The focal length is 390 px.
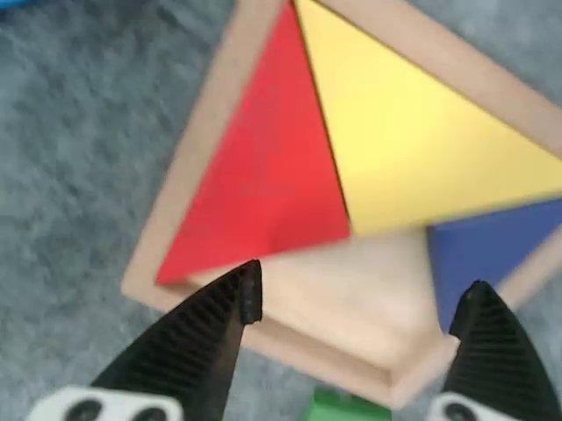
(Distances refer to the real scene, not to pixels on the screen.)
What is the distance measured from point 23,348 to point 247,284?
4.90 inches

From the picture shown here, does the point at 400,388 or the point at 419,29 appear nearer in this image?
the point at 419,29

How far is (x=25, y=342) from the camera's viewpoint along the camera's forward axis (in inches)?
6.64

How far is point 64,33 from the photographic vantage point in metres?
0.112

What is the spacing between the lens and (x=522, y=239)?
0.129 metres

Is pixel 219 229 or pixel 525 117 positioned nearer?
pixel 525 117

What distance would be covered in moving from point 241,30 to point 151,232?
73 millimetres

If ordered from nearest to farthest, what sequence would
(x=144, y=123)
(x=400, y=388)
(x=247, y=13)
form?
1. (x=247, y=13)
2. (x=144, y=123)
3. (x=400, y=388)

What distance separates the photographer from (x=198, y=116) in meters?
0.118

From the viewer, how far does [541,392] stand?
0.078m

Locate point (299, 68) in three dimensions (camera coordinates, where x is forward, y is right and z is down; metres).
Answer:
(0.108, 0.003, -0.039)

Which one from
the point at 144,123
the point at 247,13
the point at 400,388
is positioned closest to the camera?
the point at 247,13

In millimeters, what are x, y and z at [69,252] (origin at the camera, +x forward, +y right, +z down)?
(146, -81, 15)

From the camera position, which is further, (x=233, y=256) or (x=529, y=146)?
(x=233, y=256)

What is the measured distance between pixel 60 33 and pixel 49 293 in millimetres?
97

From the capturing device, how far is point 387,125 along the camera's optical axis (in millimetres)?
113

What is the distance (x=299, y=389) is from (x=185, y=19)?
0.507 feet

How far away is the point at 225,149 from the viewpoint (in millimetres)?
122

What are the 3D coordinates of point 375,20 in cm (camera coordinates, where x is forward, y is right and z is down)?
(10.3, 2.2, -5.0)

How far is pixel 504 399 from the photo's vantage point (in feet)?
0.252

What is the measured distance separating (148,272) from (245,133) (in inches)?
2.53

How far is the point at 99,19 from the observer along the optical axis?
0.361 feet

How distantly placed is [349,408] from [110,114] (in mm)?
149
